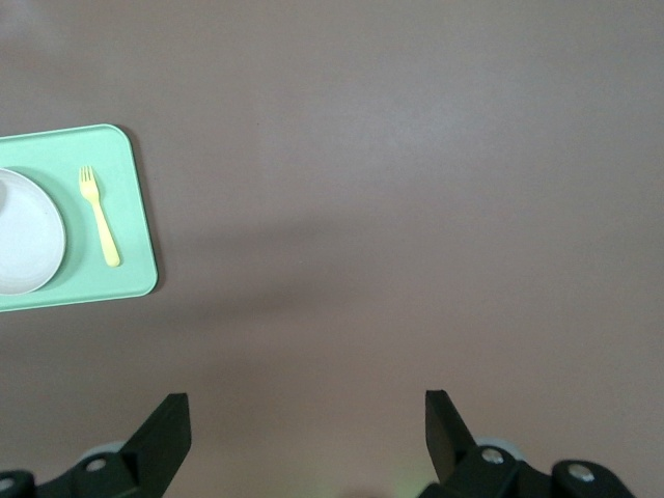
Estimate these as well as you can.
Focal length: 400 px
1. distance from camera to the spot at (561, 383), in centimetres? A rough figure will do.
~66 cm
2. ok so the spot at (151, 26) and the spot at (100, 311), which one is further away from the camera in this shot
The spot at (100, 311)
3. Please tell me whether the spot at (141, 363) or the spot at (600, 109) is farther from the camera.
The spot at (141, 363)
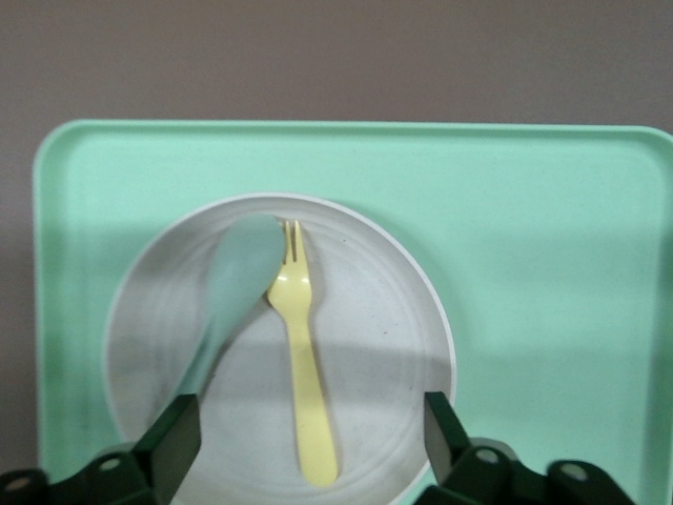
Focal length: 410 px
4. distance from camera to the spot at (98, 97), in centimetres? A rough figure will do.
~25 cm
